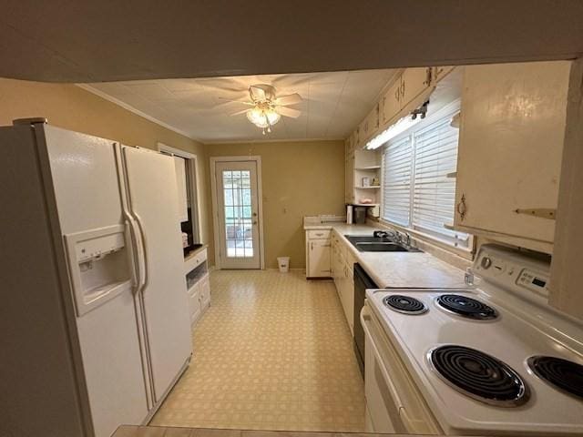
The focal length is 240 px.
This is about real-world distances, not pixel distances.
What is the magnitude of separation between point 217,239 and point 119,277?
10.7 ft

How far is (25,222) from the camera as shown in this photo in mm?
1031

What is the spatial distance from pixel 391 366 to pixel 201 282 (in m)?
2.47

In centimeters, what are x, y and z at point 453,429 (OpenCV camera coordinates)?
(38, 50, 57)

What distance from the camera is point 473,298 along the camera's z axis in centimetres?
122

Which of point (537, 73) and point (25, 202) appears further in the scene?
point (25, 202)

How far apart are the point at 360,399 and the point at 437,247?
4.24 feet

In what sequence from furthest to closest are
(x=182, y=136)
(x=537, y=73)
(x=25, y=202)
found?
(x=182, y=136) > (x=25, y=202) > (x=537, y=73)

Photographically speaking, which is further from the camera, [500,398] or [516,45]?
[500,398]

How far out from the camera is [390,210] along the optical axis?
3.26 meters

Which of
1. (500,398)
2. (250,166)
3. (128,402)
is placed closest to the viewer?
(500,398)

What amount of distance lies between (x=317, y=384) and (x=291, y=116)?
2.50 m

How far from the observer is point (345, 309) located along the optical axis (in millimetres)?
2646

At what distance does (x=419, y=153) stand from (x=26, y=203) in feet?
9.20

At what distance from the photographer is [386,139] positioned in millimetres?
2711

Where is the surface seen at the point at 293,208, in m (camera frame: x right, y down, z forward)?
(0.04, -0.20, 4.51)

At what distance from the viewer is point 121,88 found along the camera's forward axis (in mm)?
2098

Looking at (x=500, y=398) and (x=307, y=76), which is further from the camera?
(x=307, y=76)

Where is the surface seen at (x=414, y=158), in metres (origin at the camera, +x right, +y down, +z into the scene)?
(1.26, -0.61, 2.48)

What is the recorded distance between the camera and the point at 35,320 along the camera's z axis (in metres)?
1.09

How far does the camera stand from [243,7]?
0.39 meters

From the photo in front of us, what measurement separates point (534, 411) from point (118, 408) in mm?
1749

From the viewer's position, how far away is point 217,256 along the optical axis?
468 cm
